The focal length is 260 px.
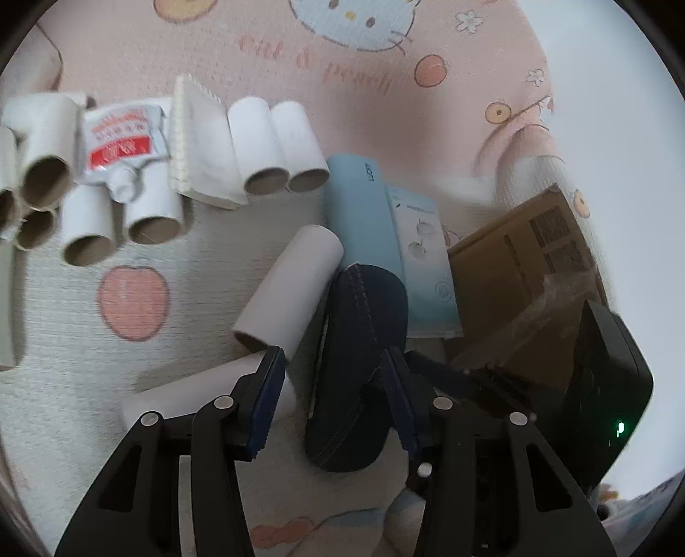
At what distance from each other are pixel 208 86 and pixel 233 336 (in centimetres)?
22.7

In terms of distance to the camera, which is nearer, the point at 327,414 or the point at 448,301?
the point at 327,414

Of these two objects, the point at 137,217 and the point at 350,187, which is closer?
the point at 137,217

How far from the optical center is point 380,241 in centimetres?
22.0

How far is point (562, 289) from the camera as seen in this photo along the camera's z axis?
0.16 m

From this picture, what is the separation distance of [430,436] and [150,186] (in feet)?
0.59

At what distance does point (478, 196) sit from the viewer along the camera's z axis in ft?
1.46

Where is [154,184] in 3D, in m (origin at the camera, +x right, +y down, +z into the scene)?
(-0.111, -0.061, 0.122)

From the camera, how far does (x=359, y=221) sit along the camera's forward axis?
219 millimetres

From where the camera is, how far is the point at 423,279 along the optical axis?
0.759 feet

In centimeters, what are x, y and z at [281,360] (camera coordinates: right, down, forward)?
(-2.4, 3.2, 10.5)

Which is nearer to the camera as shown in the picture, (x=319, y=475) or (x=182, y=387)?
(x=182, y=387)

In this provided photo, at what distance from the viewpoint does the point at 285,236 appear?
211 millimetres

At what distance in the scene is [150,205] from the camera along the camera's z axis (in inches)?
4.65

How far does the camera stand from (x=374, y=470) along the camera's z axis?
0.604ft

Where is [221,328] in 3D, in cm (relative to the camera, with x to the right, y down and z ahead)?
(-7.7, 2.9, 15.9)

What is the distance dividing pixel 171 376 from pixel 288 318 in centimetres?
8.4

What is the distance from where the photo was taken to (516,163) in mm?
386

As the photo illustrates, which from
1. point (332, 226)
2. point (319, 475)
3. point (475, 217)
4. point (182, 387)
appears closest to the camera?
point (182, 387)

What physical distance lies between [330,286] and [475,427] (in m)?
0.14

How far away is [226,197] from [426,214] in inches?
7.79

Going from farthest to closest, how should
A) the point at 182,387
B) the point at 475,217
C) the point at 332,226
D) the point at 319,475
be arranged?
the point at 475,217 → the point at 332,226 → the point at 319,475 → the point at 182,387

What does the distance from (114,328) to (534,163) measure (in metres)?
0.62
